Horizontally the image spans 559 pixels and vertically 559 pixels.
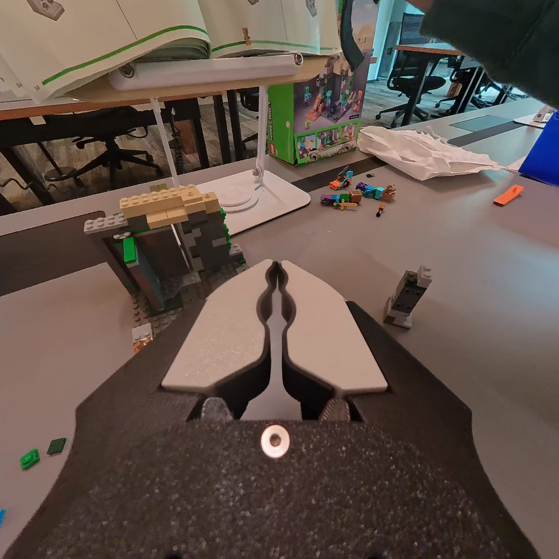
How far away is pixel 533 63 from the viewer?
142 mm

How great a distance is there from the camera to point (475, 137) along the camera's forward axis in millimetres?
655

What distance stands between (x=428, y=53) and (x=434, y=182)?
3.253 m

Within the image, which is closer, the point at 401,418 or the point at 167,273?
the point at 401,418

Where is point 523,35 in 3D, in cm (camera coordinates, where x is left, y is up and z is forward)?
(-14.1, 14.2, 13.6)

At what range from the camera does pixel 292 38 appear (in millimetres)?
273

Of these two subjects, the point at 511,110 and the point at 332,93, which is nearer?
the point at 332,93

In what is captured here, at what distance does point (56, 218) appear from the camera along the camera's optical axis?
0.356 metres

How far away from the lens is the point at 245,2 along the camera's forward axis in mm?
237

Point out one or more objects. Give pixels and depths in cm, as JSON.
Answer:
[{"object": "green set box", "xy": [314, 121], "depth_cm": 45.4}, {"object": "dark sleeve", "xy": [499, 39], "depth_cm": 14.2}, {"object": "partly built lego structure", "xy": [169, 239], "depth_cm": 22.9}, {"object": "small grey lego pillar", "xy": [406, 297], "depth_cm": 19.9}, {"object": "orange separator", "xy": [508, 195], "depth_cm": 38.8}, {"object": "white stand", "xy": [266, 196], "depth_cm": 39.4}]

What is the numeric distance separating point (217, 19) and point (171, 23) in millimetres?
69

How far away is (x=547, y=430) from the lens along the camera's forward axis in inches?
6.67

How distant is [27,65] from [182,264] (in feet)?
0.612

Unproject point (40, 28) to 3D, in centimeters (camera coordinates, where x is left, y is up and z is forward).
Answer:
(17.7, 18.6, 17.4)

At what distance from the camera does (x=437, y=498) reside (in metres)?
0.042

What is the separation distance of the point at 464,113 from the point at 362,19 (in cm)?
70.7

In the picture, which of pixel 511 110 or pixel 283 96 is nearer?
pixel 283 96

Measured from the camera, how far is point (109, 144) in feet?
5.913
